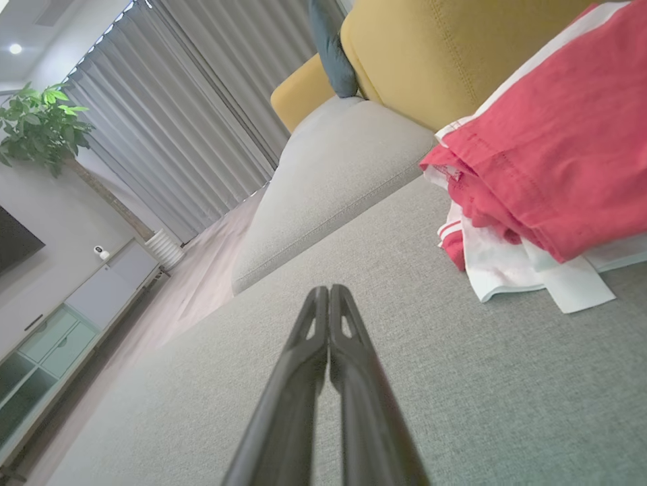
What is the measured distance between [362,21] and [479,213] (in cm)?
96.1

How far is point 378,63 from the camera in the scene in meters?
1.05

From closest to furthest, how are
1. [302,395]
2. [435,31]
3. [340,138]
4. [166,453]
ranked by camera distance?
1. [302,395]
2. [166,453]
3. [435,31]
4. [340,138]

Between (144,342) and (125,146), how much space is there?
266.3cm

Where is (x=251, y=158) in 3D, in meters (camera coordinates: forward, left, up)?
(3.834, 0.815, 0.940)

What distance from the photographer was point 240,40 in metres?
3.38

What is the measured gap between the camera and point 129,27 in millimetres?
3324

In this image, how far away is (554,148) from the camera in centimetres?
18.5

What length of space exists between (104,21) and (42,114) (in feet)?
3.79

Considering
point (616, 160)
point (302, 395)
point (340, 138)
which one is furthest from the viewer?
point (340, 138)

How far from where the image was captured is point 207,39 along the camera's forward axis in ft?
11.09

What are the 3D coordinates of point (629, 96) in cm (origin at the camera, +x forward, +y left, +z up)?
(18.4, -17.1, 8.2)

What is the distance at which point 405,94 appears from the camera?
0.87 meters

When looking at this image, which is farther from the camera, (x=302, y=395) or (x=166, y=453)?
(x=166, y=453)

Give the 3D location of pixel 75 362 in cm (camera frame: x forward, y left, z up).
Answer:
(204.8, 158.9, -76.1)

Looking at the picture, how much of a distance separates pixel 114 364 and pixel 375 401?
254.9cm

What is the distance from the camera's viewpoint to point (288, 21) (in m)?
3.32

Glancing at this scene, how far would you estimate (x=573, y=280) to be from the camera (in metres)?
0.18

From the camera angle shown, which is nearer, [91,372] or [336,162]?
[336,162]

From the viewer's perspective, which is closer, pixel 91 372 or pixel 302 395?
pixel 302 395

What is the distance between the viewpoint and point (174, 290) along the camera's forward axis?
8.627 feet

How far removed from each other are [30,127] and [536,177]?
148.13 inches

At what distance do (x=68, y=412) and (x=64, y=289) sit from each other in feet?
3.54
